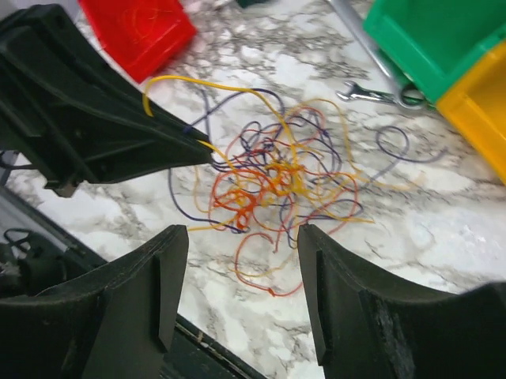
if the hand moves 300 mm straight ahead, does it still fall short of the yellow bin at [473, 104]
Return JSON. Answer: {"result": false}
Quick one: lateral offset from the jaws to the small wrench at [356, 92]? (Unit: millimeters) Return JSON. Positive means right. Answer: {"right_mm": 130}
If the end effector travels 160 mm straight along where it's pointed, does it stop short of the small wrench at [356, 92]? Return JSON. Answer: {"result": true}
Left or right: which way must the jaws travel to line up with the yellow bin? Return JSON. Answer: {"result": "right"}
